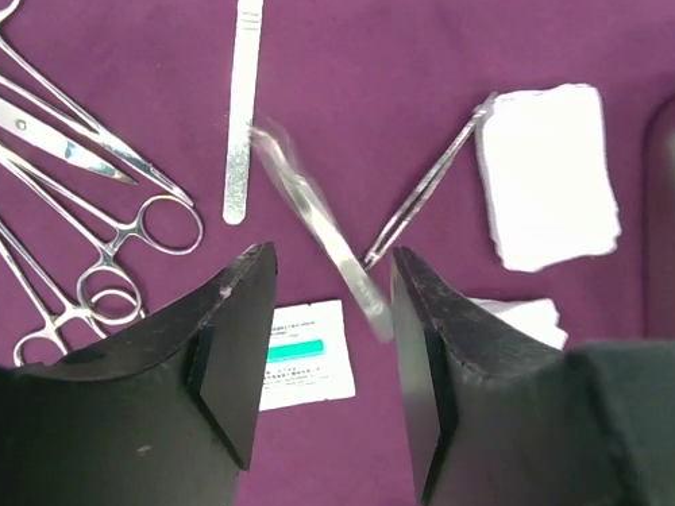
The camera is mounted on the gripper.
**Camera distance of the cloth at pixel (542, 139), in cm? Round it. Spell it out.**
Twenty-one centimetres.

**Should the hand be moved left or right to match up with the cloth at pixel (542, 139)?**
Right.

